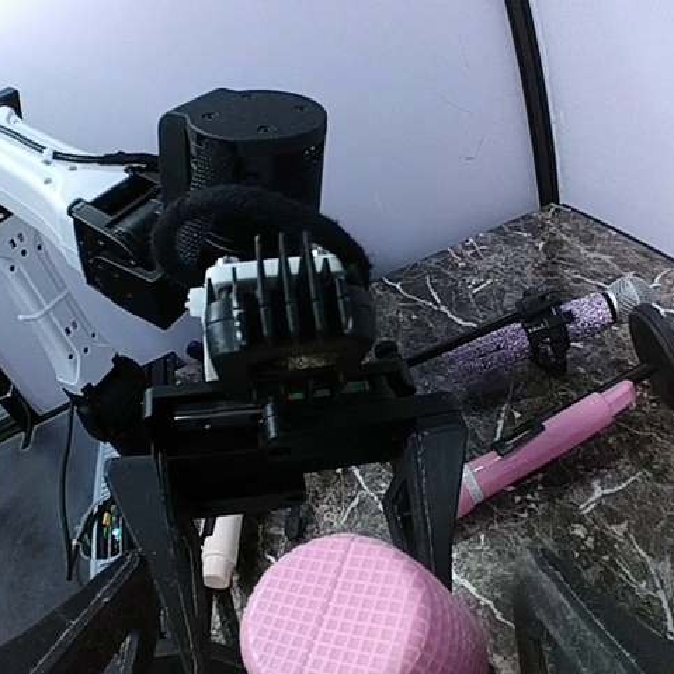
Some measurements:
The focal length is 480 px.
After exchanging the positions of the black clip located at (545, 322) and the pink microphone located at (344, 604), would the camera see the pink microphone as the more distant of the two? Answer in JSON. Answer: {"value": "yes"}
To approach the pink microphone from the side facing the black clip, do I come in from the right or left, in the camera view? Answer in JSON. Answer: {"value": "right"}
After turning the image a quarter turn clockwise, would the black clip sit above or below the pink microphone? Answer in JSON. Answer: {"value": "below"}
